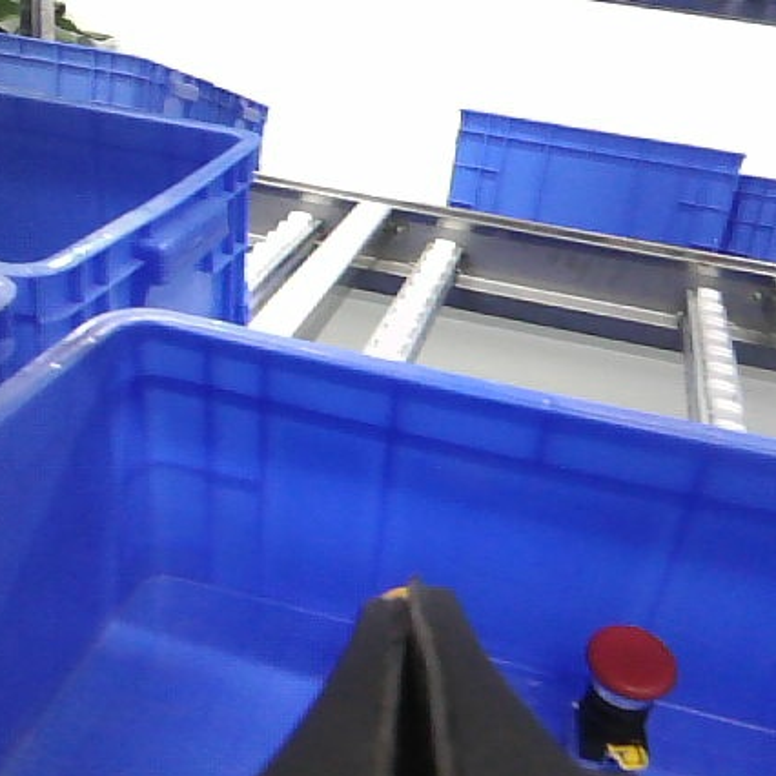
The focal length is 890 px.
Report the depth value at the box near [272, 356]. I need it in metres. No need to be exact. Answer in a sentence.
The distance from the camera to the box near [272, 356] is 0.40 m.
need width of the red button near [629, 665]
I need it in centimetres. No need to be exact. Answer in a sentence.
The physical width of the red button near [629, 665] comes out to 4 cm.
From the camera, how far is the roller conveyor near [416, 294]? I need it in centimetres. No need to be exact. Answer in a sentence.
In this image, the depth of the roller conveyor near [416, 294] is roughly 85 cm.
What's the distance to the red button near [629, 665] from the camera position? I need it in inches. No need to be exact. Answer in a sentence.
The z-distance from the camera to the red button near [629, 665] is 15 in.
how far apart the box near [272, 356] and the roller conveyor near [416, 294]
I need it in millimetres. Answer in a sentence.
Measured in 3D, the distance from the box near [272, 356] to the roller conveyor near [416, 294] is 458 mm.
